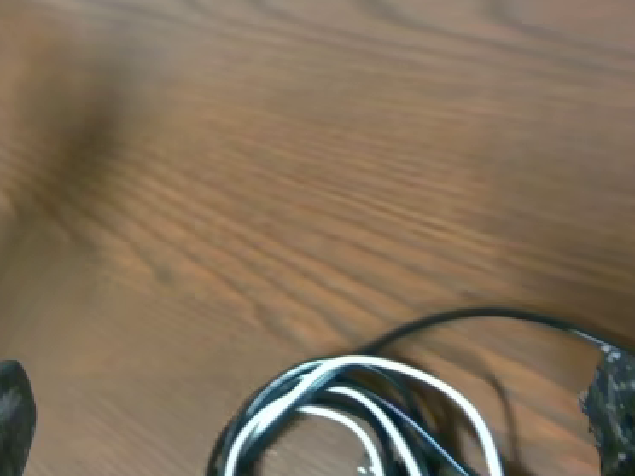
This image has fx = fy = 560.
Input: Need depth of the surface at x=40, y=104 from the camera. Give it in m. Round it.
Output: 0.50
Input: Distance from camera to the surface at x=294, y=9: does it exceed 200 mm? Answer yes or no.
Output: yes
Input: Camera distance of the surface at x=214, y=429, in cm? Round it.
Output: 29
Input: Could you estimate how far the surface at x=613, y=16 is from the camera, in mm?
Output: 317
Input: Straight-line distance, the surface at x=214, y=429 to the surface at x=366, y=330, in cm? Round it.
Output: 10
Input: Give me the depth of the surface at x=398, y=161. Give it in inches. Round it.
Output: 13
